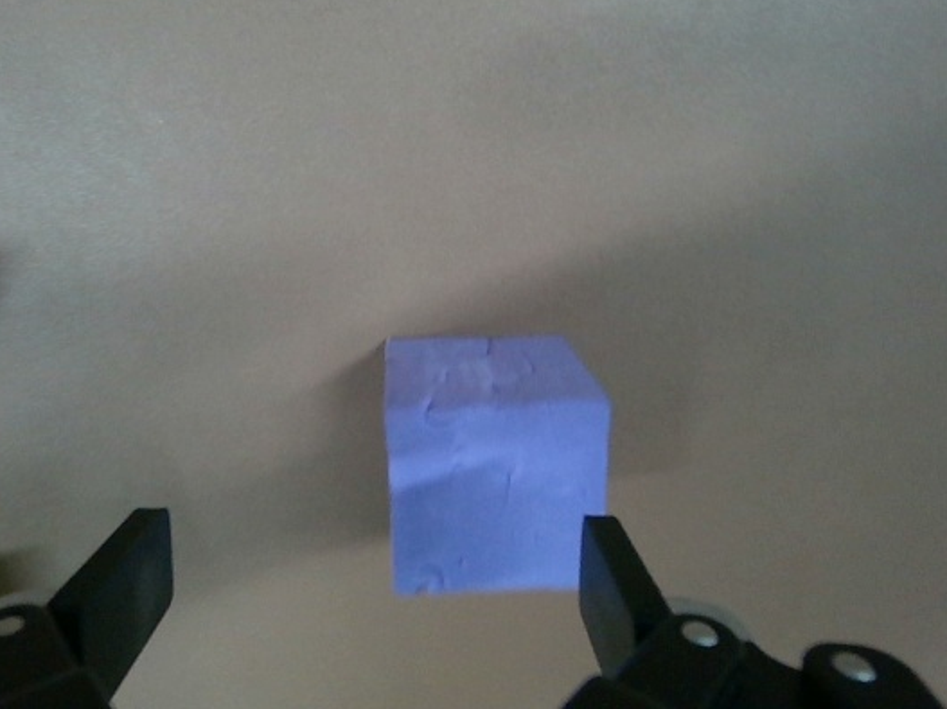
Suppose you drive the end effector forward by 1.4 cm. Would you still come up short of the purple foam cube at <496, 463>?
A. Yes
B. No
A.
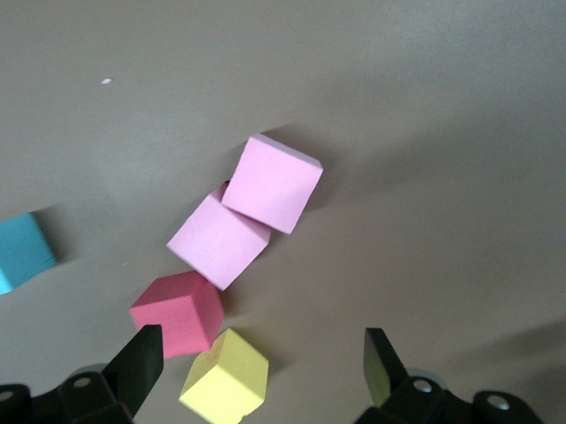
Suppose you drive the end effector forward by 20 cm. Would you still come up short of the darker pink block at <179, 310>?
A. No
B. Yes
A.
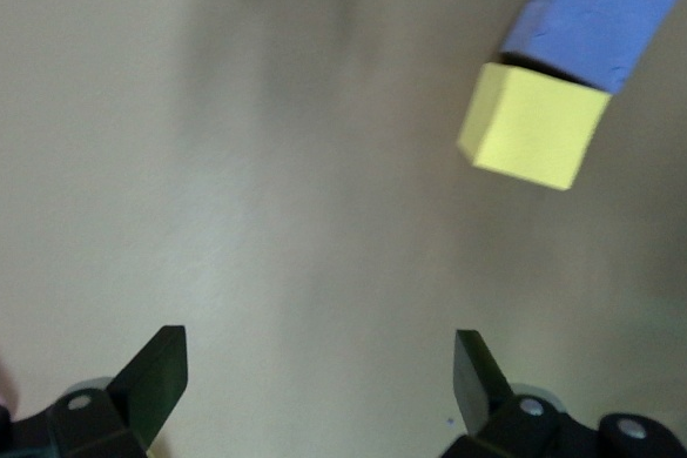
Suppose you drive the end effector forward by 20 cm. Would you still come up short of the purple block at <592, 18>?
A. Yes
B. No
B.
